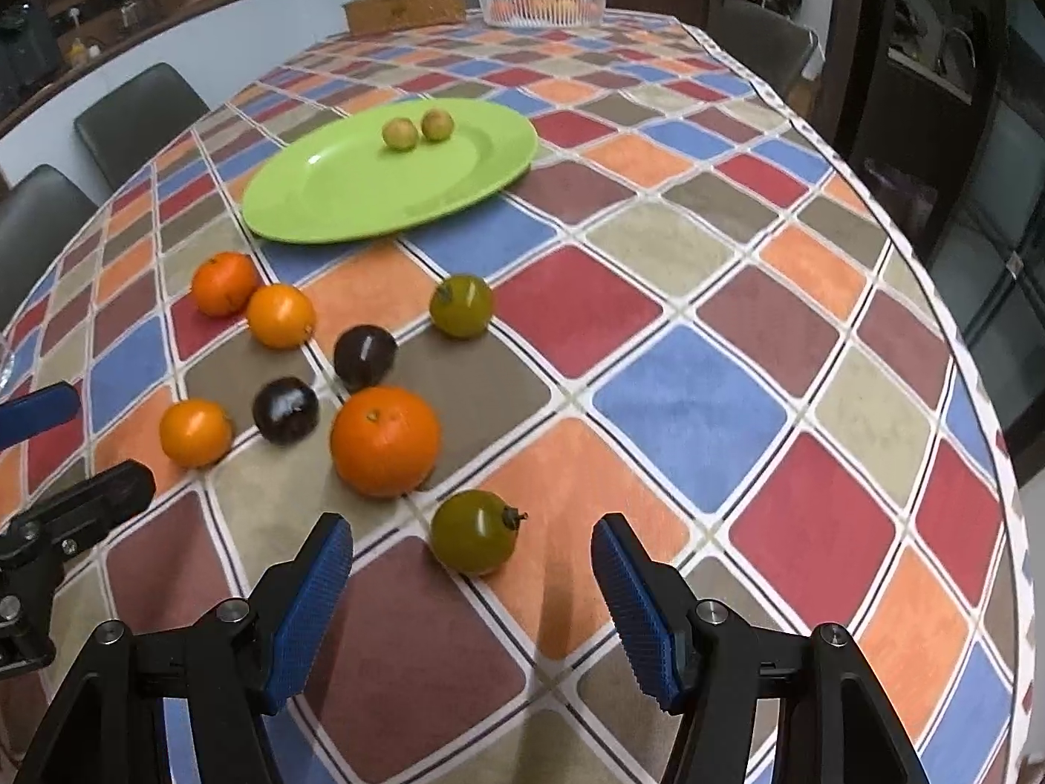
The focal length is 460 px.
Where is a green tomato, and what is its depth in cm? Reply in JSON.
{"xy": [474, 526], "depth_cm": 13.4}
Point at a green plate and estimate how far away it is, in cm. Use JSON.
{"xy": [335, 187], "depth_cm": 30.1}
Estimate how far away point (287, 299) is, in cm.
20.3
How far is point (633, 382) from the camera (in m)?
0.18
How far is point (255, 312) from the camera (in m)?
0.20
